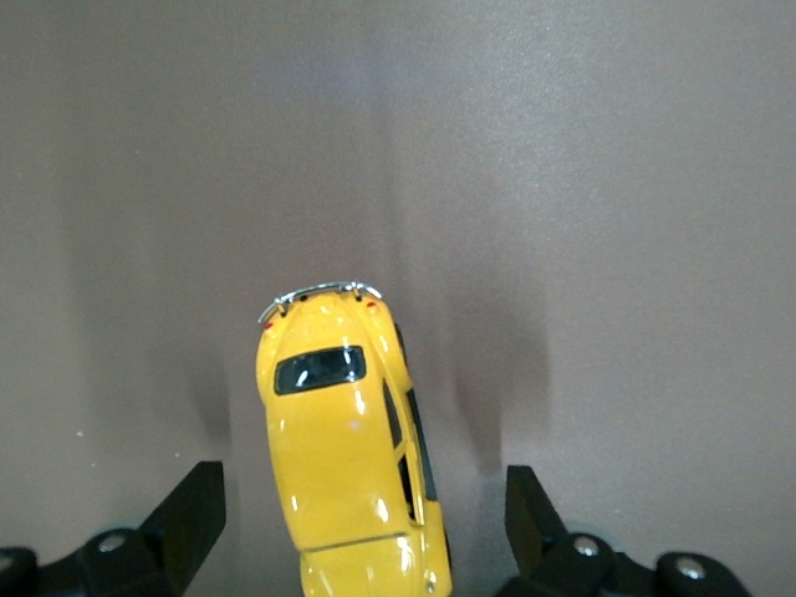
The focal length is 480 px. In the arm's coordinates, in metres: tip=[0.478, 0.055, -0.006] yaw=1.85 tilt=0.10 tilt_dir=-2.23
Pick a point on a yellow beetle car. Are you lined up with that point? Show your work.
Yellow beetle car: pixel (350, 449)
Spot straight below the gripper: (369, 475)
Gap right in the image: about 0.000 m
Gap up in the image: about 0.021 m
Image right, in the arm's axes = (cos(yaw), sin(yaw)) = (cos(1.85), sin(1.85)) = (-0.276, 0.961)
Image up, in the arm's axes = (-sin(yaw), cos(yaw)) = (-0.961, -0.276)
Move = gap right * image right + gap up * image up = 0.000 * (-0.276, 0.961) + 0.021 * (-0.961, -0.276) = (-0.020, -0.006) m
Target = tip + move = (0.478, 0.055) + (-0.020, -0.006) = (0.458, 0.049) m
Length of the move = sqrt((-0.020)^2 + (-0.006)^2) = 0.021 m
Lined up (within 0.02 m)? 0.021 >= 0.02, so no
